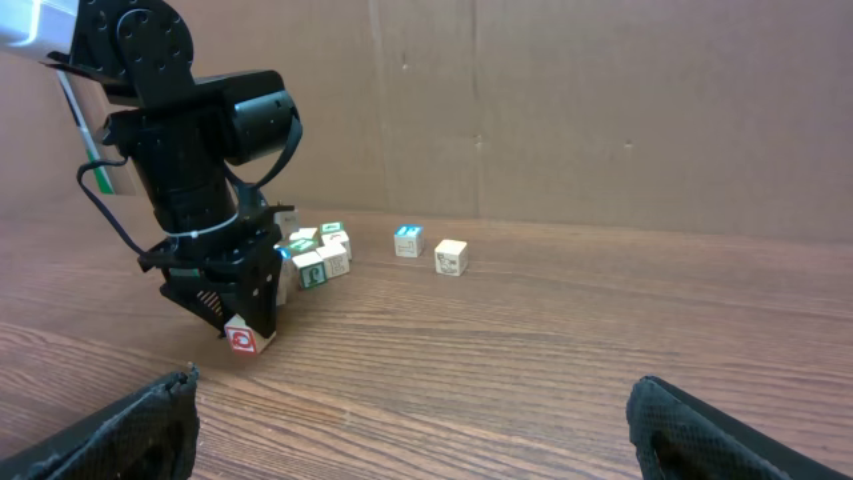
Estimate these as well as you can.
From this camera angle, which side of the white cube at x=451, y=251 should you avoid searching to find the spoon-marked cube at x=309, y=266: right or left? Right
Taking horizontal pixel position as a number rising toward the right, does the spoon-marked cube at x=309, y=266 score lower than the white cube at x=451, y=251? Yes
